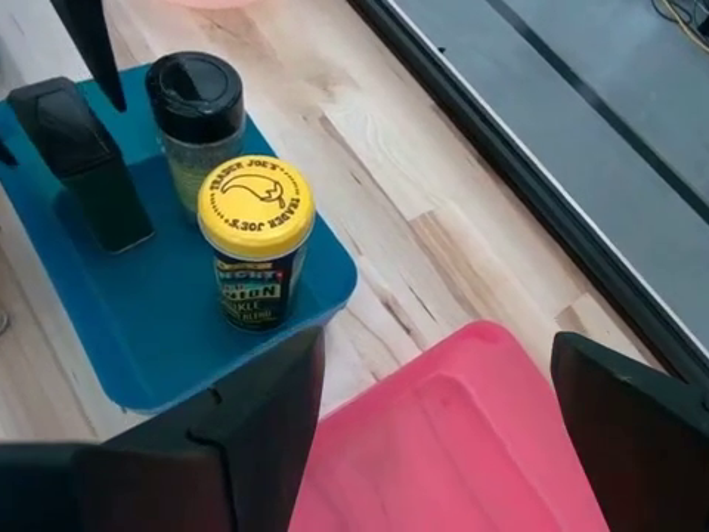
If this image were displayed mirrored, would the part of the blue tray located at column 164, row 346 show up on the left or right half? right
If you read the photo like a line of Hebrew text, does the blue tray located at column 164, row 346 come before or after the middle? after
